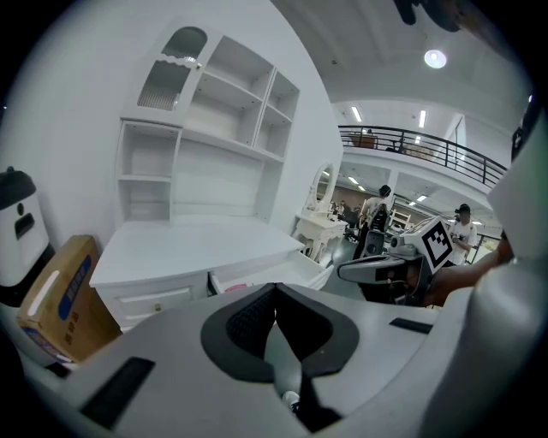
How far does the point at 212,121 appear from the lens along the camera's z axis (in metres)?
0.701

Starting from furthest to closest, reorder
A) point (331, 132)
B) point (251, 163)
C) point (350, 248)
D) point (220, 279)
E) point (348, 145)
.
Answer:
point (348, 145)
point (350, 248)
point (331, 132)
point (251, 163)
point (220, 279)

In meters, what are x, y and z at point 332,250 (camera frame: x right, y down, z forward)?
(1.122, 0.556, 2.277)

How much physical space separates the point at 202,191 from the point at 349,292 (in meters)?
2.101

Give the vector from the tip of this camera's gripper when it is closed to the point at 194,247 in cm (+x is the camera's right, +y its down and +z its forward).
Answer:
(-34.2, 6.3, 39.2)

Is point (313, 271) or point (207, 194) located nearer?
point (313, 271)

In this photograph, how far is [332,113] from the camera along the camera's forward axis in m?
1.489

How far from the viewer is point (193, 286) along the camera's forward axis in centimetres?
39.7

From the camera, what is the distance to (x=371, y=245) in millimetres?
1384

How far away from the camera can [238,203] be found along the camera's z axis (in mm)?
1074

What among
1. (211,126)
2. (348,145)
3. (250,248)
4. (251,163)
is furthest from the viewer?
(348,145)

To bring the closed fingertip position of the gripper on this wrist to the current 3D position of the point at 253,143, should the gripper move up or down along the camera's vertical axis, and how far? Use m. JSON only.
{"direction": "up", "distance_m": 0.532}

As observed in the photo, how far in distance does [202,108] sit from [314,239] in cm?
167.1

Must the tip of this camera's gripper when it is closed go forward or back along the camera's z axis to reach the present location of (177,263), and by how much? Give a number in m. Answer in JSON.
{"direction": "forward", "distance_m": 0.271}

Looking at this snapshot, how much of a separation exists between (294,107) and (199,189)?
3.129 feet

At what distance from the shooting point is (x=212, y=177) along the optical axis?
0.863m

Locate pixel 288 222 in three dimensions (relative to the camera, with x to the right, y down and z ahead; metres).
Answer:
(0.210, 0.028, 1.675)

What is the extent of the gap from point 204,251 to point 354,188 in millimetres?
5854

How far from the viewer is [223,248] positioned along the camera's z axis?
22.05 inches

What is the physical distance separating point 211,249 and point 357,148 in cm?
469.5

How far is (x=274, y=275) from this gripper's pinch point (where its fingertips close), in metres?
0.614

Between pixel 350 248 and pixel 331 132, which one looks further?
pixel 350 248

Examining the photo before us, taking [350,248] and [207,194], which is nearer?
[207,194]

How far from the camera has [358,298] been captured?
4.680 ft

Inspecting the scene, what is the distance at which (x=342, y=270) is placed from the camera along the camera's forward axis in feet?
0.610

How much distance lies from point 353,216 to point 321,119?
4279mm

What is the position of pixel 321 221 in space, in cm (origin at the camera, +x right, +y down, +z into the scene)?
(66.8, 0.6, 171.5)
